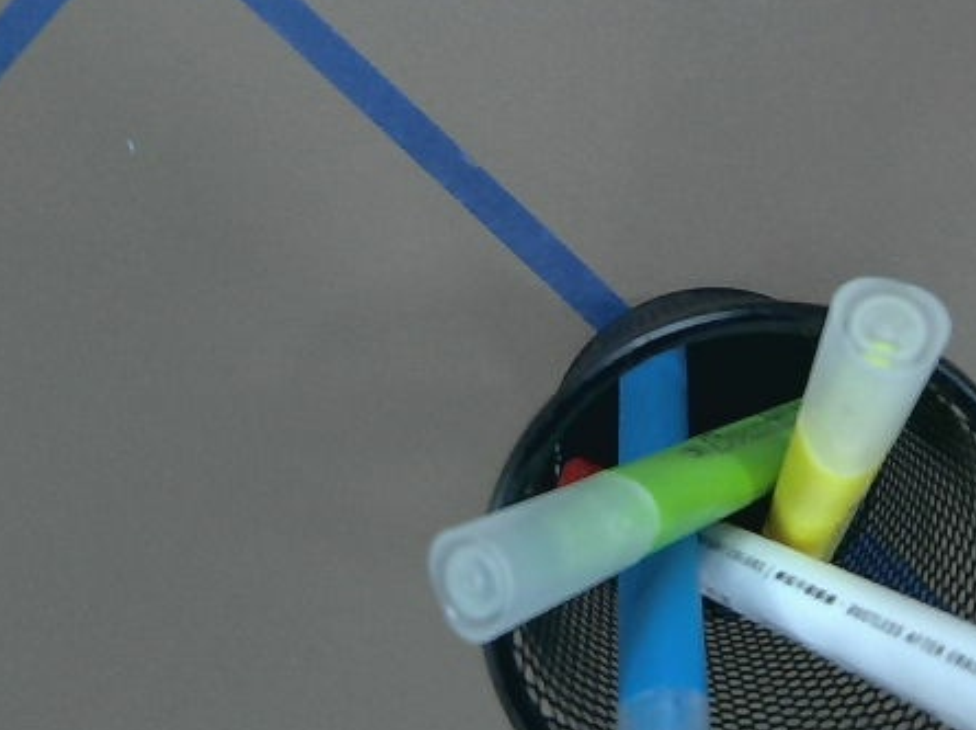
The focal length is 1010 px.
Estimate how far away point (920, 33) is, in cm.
24.8
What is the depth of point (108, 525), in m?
0.253
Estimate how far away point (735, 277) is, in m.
0.251
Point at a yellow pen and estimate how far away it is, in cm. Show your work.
Position in the image: (884, 338)
Opposite edges: (803, 401), (897, 432)
Apparent size = sqrt((897 - 803)^2 + (432 - 401)^2) = 99 px
Real size ≈ 1.5 cm
Depth = focal length * real size / apparent size = 1010 * 1.5 / 99 = 15.3 cm
